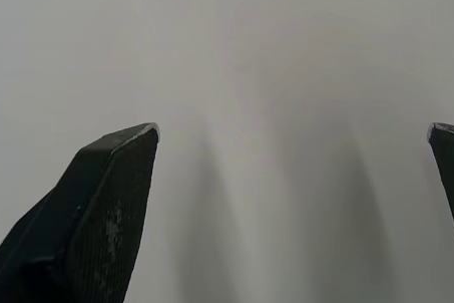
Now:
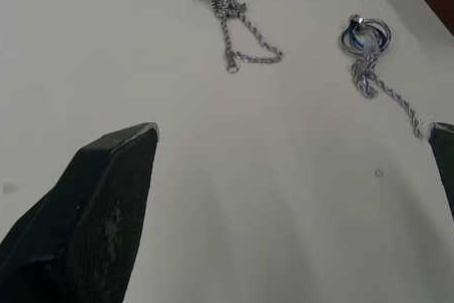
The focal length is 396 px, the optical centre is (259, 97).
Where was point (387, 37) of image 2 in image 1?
out of view
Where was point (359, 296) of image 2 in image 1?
out of view
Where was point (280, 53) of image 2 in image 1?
out of view
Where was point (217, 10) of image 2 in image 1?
out of view
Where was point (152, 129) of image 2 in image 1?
on the gripper
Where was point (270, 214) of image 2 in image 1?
out of view
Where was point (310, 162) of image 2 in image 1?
out of view
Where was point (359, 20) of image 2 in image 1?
out of view
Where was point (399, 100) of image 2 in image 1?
out of view
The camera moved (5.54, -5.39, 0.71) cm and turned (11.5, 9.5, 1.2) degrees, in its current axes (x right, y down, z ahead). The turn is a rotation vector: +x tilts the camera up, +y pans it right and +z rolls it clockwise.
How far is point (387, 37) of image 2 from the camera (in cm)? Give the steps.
Same point in image 1: out of view, so can't triangulate
Estimated depth ≈ 20.7 cm
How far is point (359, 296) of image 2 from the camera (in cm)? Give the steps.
Same point in image 1: out of view, so can't triangulate
Estimated depth ≈ 14.5 cm
